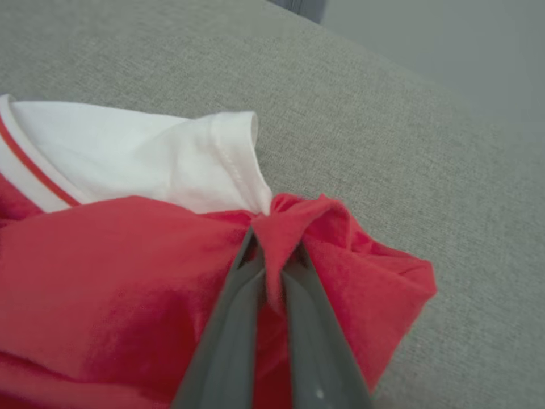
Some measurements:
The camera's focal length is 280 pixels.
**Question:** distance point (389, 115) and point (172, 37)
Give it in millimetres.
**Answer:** It comes to 153 mm.

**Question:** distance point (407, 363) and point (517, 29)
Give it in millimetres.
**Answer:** It comes to 508 mm.

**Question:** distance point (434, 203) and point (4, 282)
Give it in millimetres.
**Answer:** It comes to 209 mm.

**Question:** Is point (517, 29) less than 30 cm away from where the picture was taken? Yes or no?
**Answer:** No

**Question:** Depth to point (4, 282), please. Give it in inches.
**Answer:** Its depth is about 3.9 in.

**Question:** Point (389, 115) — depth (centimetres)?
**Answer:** It's about 19.0 cm away.

